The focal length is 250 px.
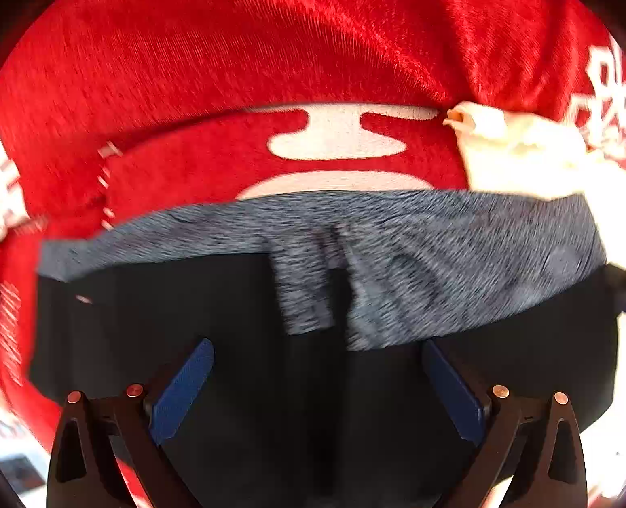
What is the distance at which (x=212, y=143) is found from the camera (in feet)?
0.63

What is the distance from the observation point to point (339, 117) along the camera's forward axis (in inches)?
7.17

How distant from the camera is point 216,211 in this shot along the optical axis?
0.14 m

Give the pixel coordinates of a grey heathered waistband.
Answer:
[434,249]

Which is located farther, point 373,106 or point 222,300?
point 373,106

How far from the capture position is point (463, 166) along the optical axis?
16.4 centimetres

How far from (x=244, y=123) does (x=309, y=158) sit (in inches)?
2.71

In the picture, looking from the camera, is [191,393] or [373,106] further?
[373,106]

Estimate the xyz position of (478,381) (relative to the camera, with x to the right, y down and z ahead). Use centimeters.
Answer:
(5.9, 4.5, 6.5)

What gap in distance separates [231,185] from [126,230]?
9.3 cm

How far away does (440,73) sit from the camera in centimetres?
13.1

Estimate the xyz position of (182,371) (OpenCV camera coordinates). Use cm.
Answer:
(-5.1, 4.5, 8.0)

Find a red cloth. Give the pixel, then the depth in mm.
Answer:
(272, 51), 126 mm

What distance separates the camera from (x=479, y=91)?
0.14 m

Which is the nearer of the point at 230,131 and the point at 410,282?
the point at 410,282

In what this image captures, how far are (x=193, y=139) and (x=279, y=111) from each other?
8.5cm

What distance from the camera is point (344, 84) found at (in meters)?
0.16

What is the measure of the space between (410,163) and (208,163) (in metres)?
0.17

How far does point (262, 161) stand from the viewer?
18.6 centimetres
